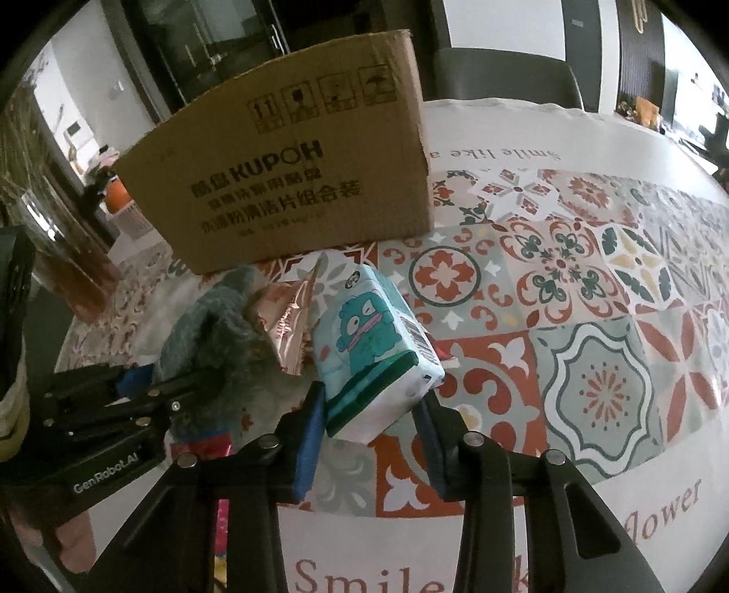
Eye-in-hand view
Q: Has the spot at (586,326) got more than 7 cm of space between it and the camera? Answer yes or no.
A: Yes.
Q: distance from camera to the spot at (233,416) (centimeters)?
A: It's 13.5 cm away.
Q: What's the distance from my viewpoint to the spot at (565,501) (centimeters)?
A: About 4.6 cm from the camera.
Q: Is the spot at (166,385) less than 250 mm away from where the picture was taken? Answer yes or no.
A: Yes.
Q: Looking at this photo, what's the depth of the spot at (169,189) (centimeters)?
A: That's 15.5 cm.
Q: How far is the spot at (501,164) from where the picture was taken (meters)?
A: 0.251 m from the camera.
